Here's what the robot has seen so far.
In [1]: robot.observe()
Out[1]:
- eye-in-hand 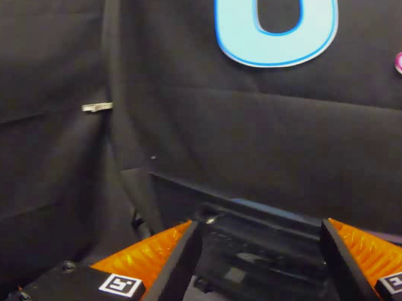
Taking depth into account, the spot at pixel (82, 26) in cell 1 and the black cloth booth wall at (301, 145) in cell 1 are 890 millimeters apart.
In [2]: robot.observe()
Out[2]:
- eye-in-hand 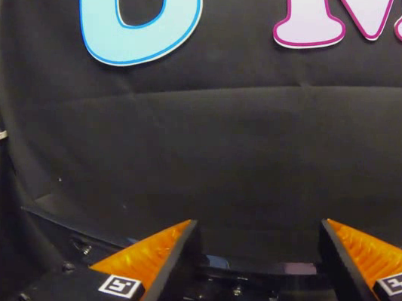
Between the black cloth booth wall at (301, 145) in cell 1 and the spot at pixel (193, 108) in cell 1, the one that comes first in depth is the black cloth booth wall at (301, 145) in cell 1.
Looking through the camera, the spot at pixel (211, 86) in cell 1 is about 589 millimeters away.
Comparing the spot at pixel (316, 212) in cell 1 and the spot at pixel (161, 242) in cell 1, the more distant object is the spot at pixel (316, 212) in cell 1.
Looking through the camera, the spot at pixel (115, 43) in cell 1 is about 807 millimeters away.
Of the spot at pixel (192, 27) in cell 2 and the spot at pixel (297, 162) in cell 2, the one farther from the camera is the spot at pixel (297, 162) in cell 2.
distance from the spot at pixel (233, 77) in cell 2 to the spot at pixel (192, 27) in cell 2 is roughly 124 millimeters
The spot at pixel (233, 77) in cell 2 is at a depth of 385 millimeters.
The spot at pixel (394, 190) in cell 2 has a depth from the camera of 382 millimeters.
